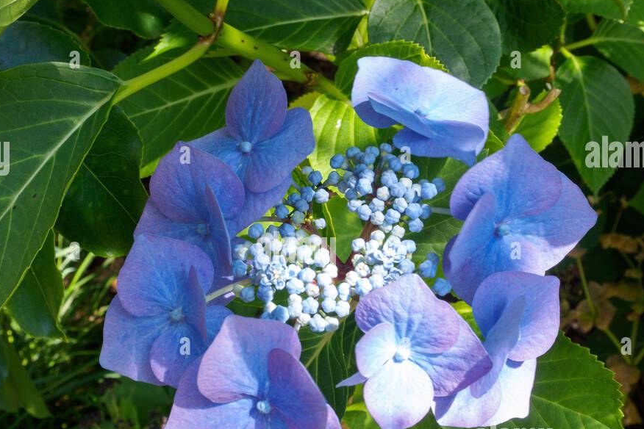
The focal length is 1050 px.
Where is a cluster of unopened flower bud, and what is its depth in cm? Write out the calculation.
Position in the image: (306, 253)
Edge pixels: (245, 300), (439, 178)
Apparent size = √((439 - 245)² + (300 - 178)²) = 229 px
Actual size ≈ 6.2 cm
Depth = focal length · actual size / apparent size = 1050 · 6.2 / 229 = 28.4 cm
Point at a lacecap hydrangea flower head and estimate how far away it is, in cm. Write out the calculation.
Position in the image: (300, 279)
Edge pixels: (109, 366), (572, 184)
Apparent size = √((572 - 109)² + (366 - 184)²) = 497 px
Actual size ≈ 13.3 cm
Depth = focal length · actual size / apparent size = 1050 · 13.3 / 497 = 28.1 cm
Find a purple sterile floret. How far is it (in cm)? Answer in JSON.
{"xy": [257, 413], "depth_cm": 27.5}
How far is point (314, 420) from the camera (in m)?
0.260
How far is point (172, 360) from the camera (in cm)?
28.3
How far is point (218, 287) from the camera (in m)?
0.285
